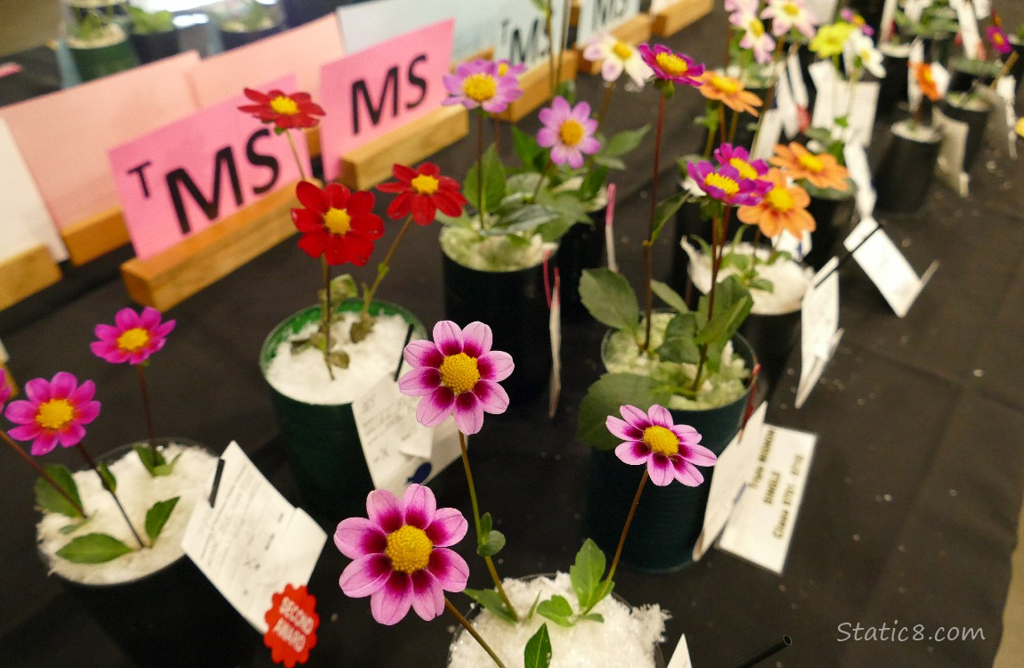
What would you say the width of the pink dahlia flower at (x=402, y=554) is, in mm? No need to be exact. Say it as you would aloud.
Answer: forty-eight millimetres
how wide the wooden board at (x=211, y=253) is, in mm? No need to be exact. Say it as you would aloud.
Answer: thirty-six millimetres
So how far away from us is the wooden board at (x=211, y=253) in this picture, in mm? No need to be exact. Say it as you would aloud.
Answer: six hundred forty-eight millimetres
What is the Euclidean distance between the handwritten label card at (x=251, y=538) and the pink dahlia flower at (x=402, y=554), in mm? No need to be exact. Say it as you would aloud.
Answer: one hundred fifty millimetres
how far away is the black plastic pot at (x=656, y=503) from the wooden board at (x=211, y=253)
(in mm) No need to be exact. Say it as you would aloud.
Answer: three hundred seventy-seven millimetres
